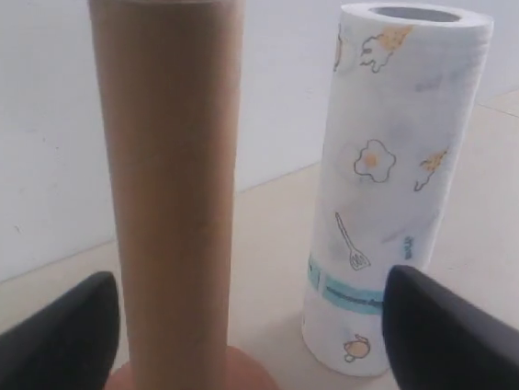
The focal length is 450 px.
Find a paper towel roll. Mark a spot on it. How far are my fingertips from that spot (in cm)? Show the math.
Where the fingertips would meet: at (258, 321), depth ~ 12.0 cm
Paper towel roll: at (407, 68), depth ~ 22.5 cm
Ahead = object depth - fingertip depth = 22.5 - 12.0 = 10.5 cm
Right of the fingertips ~ 7.5 cm
Down from the fingertips ~ -9.7 cm
Distance = sqrt(ahead**2 + right**2 + down**2) = sqrt(10.5**2 + 7.5**2 + (-9.7)**2) = 16.1 cm
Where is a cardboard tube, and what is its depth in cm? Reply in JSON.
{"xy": [168, 55], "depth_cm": 13.6}
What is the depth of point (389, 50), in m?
0.225
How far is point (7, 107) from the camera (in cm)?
34.6
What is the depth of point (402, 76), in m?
0.228
